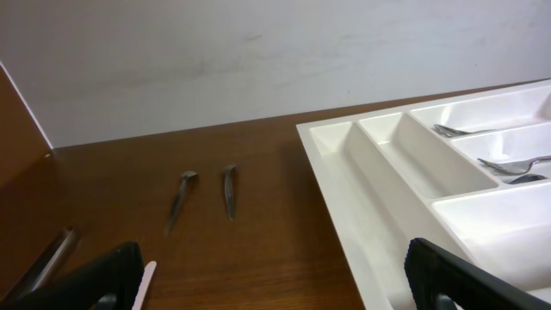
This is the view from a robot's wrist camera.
> distance from fingertips to the fork at pixel 515,168?
(1) 990 millimeters (2) 635 millimeters (3) 261 millimeters (4) 407 millimeters
4
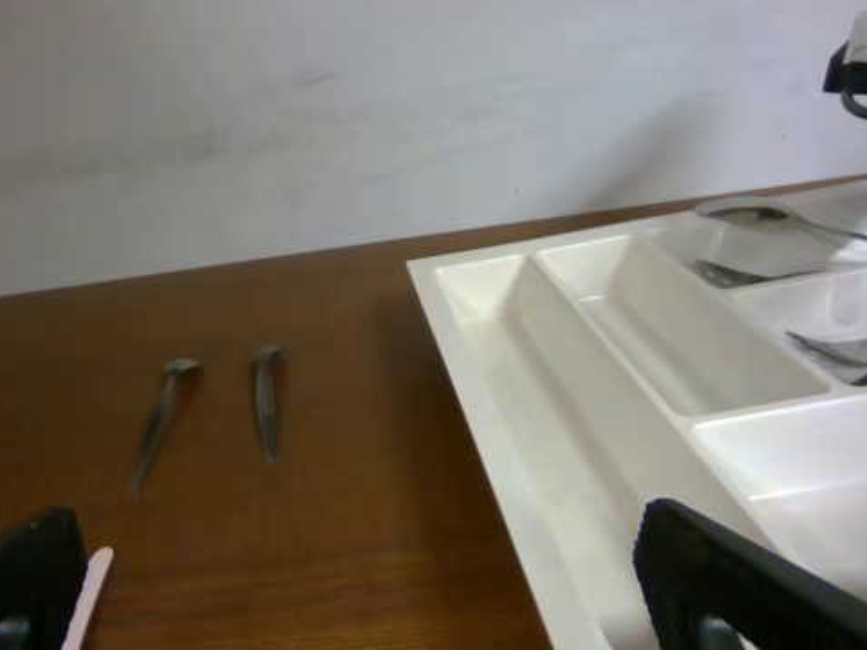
> distance from fingertips to the fork at pixel 862,352?
(1) 233 millimeters (2) 404 millimeters
2
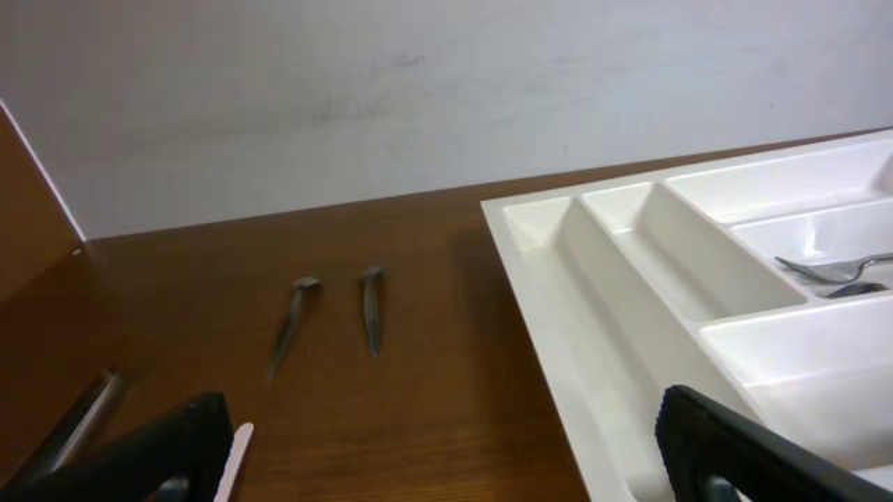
> distance from fingertips to the silver metal spoon at pixel 839,272?
(1) 1455 millimeters (2) 408 millimeters (3) 771 millimeters
2
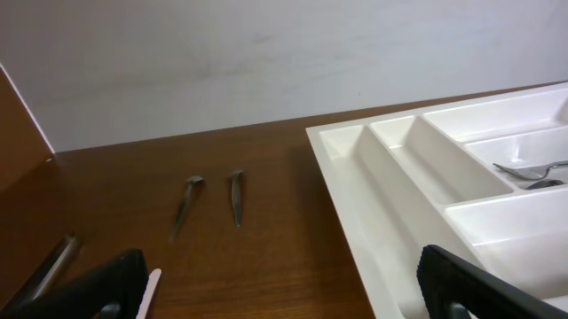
> distance from fingertips to the fork?
(1) 408 millimeters (2) 69 millimeters (3) 125 millimeters (4) 226 millimeters
1
